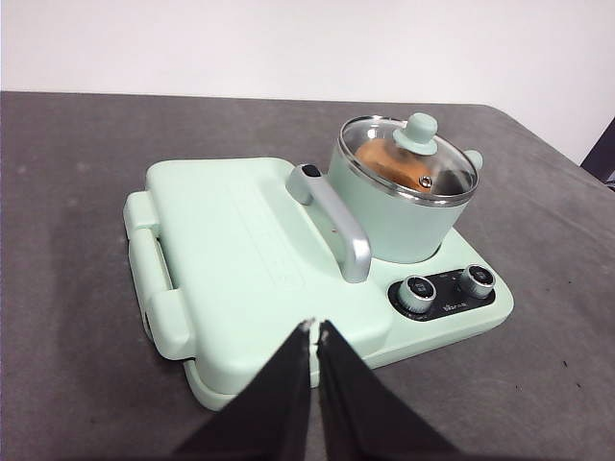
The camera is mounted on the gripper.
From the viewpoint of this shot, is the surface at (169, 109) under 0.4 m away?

No.

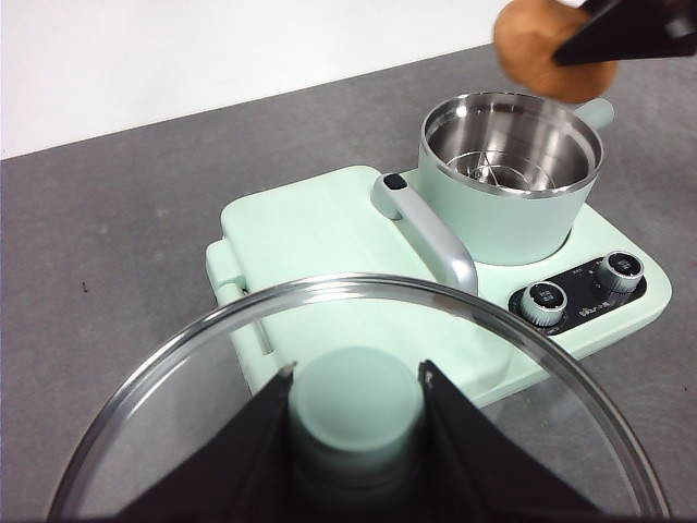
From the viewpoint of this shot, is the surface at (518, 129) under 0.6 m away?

Yes.

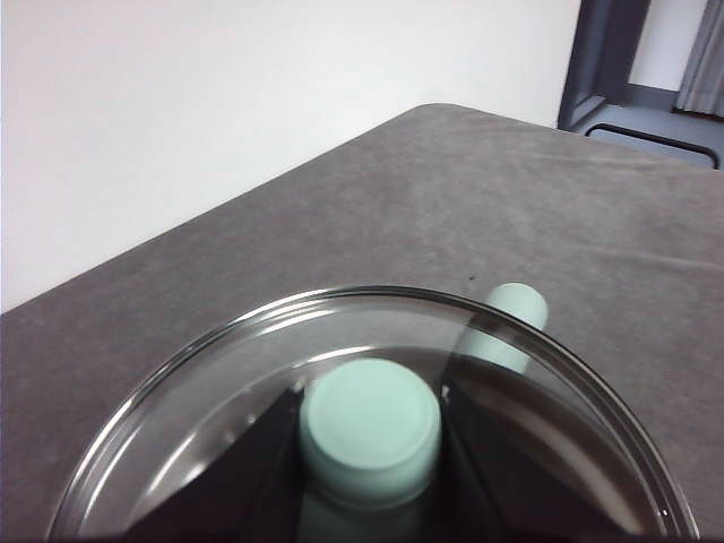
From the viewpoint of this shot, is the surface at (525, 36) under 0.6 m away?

No.

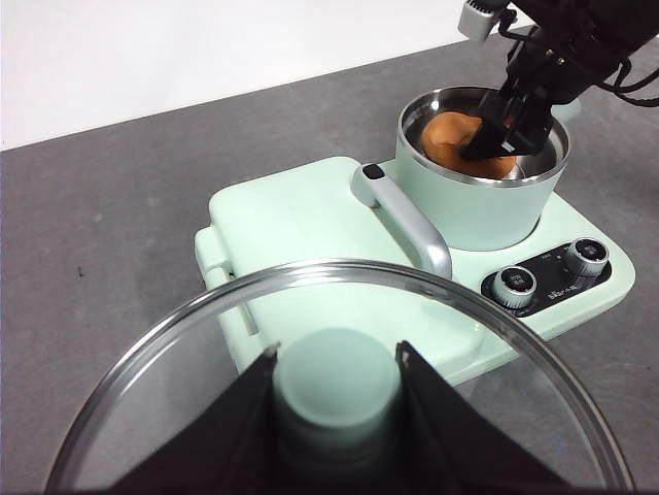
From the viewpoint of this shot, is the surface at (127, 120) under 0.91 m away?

Yes.

